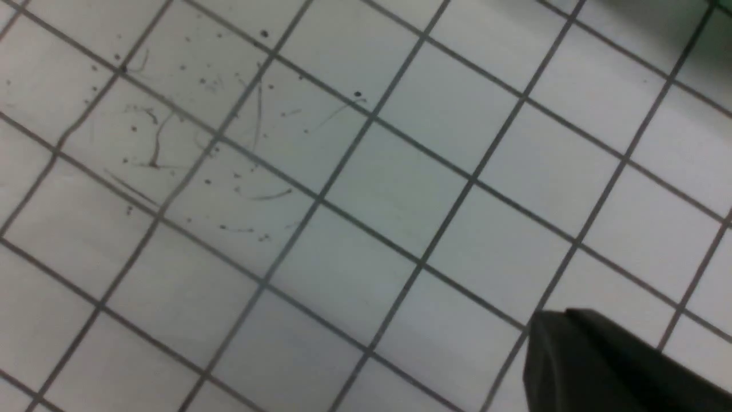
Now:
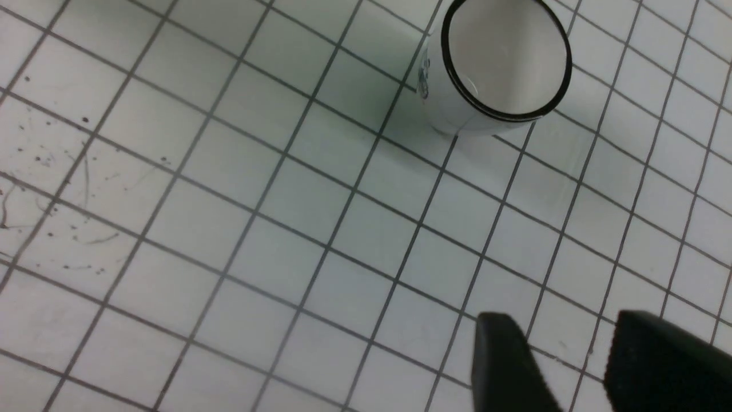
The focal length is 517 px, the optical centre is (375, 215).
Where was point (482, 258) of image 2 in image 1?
out of view
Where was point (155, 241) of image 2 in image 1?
[336, 205]
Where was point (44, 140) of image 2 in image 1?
[212, 57]
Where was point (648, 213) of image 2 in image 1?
out of view
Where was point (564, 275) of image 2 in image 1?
out of view
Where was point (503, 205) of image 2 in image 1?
out of view
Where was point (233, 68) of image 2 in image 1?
out of view
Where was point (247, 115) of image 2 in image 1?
[474, 40]
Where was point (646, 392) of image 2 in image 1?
on the gripper
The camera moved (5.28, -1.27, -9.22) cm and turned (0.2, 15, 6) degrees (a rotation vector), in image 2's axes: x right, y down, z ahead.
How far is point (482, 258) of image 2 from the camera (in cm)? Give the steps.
Same point in image 1: out of view, so can't triangulate
Depth by eye ~ 33.9 cm
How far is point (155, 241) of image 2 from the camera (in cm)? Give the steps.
Same point in image 1: (336, 205)
Lens distortion: small
Corrected for the turn = (336, 205) rotated by (-0.2, -15, -6) degrees = (193, 218)
Shift in x = 193 - 155 = 38 px
Pixels from centre = 193 - 375 = -182 px
Depth = (focal length * move right - pixels from centre * move ahead) / shift = (517 * 5.28 - (-182) * (-9.22)) / 38 = (2729.76 - 1678.04) / 38 = 1051.72 / 38 = 27.7 cm
